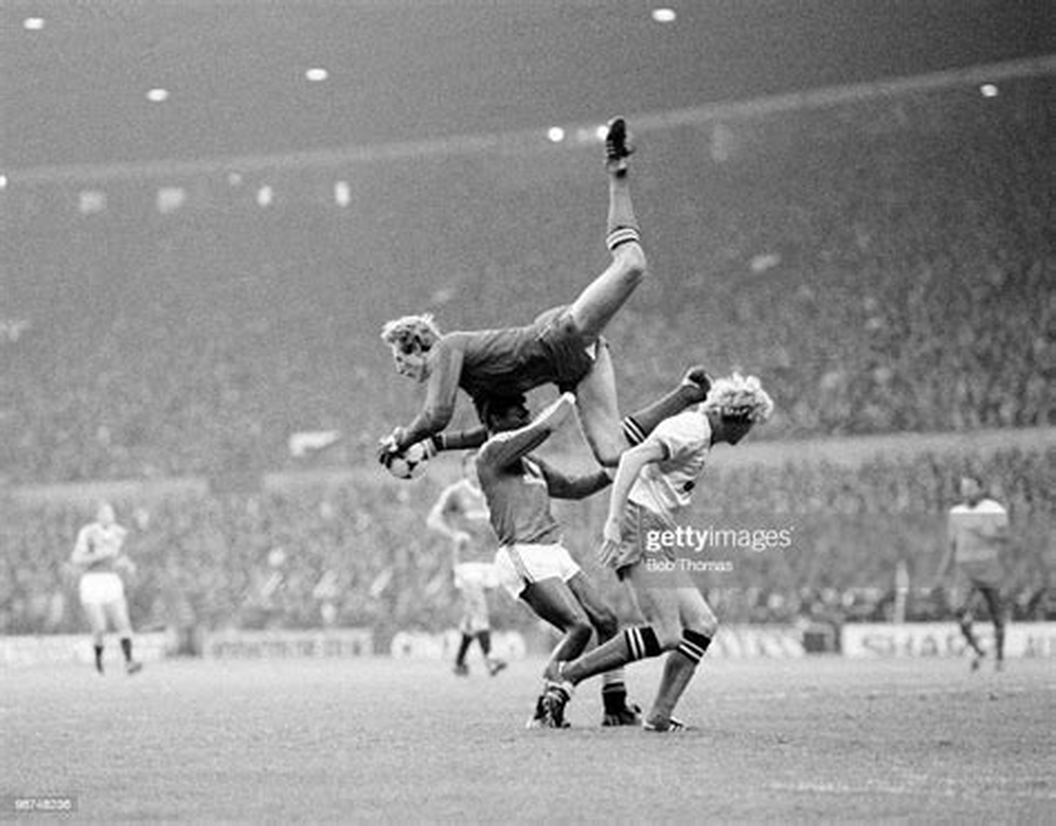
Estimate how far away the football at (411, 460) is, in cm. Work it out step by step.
Edges: (389, 472), (428, 448)
True span ≈ 28.5 cm
Span in the image = √((428 − 389)² + (472 − 448)²) = 46 px
Focal length ≈ 1840 px
Distance from the camera = focal length × true span / span in the image = 1840 × 28.5 / 46 = 1140.0 cm
